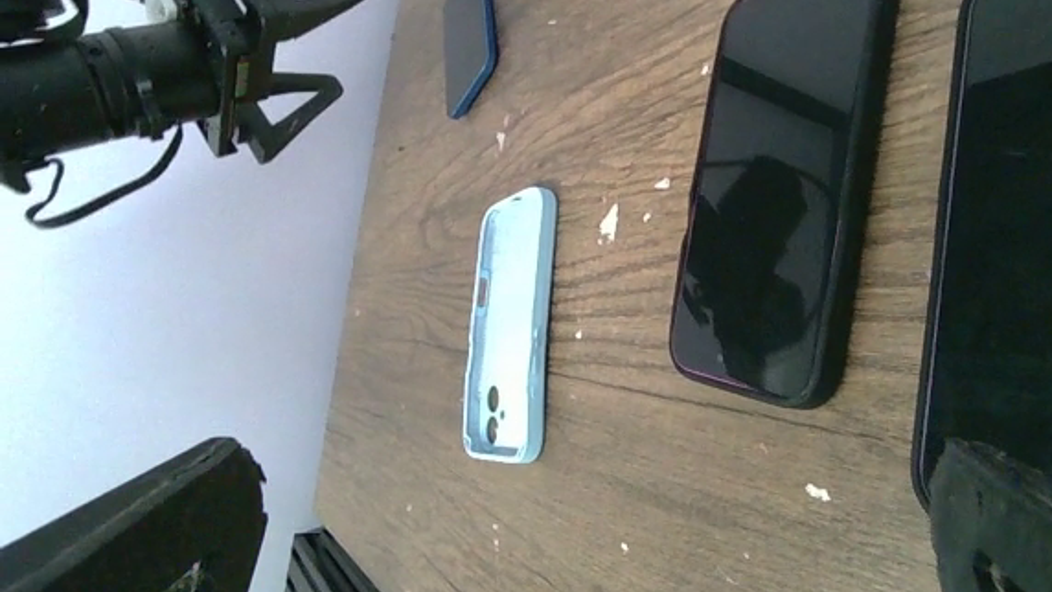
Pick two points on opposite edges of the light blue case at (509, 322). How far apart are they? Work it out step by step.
True size ≈ 15.3 cm
Edges: (501, 460), (517, 194)
Apparent size = √((517 − 501)² + (460 − 194)²) = 266 px
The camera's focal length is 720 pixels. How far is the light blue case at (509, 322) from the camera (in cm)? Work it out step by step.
Depth = focal length × true size / apparent size = 720 × 15.3 / 266 = 41.4 cm
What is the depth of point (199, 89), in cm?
39.7
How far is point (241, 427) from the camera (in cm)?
76.0
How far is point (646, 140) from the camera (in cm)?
34.2
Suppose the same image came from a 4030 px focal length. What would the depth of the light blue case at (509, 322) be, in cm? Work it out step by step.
Depth = focal length × true size / apparent size = 4030 × 15.3 / 266 = 231.8 cm
